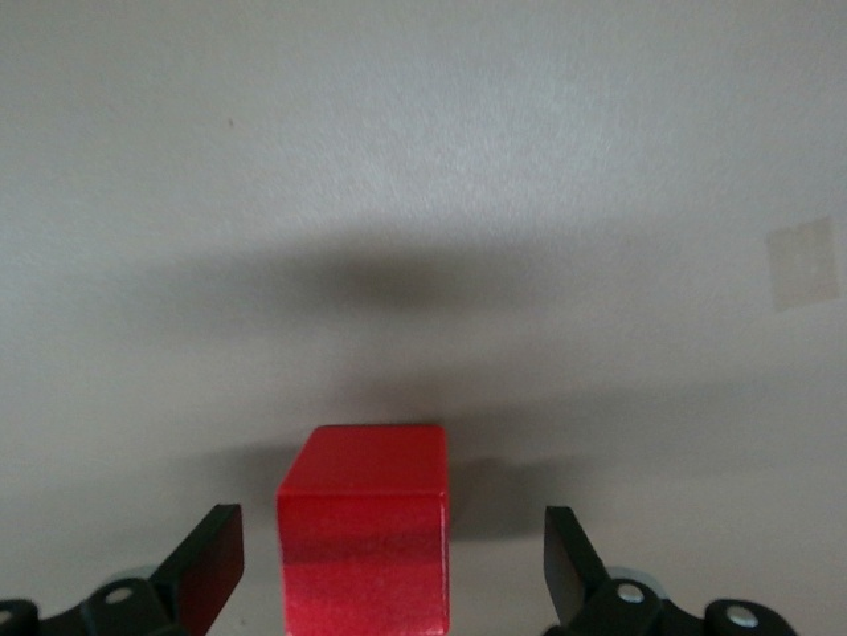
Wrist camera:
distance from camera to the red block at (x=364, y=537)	0.14 m.
